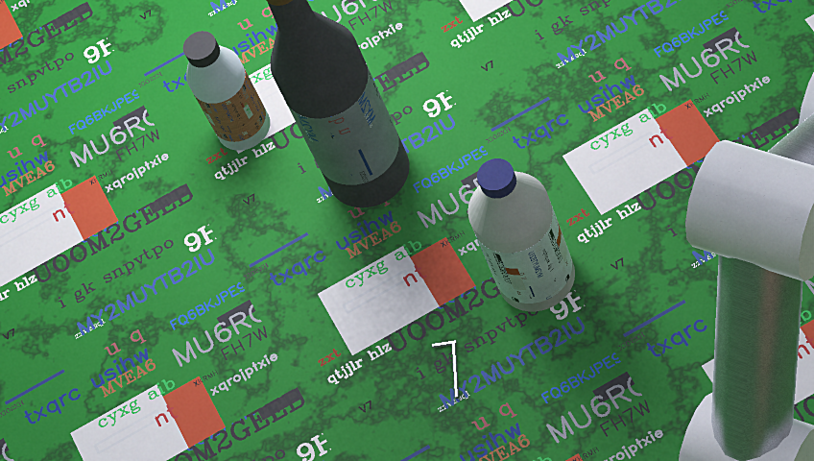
the bottle at <225, 92> z-depth ... 228 cm.
pixel <228, 145> z-depth ... 236 cm.
the hex key at <454, 363> z-depth ... 219 cm.
pixel <562, 341> z-depth ... 219 cm.
pixel <674, 208> z-depth ... 222 cm.
pixel <813, 164> z-depth ... 178 cm.
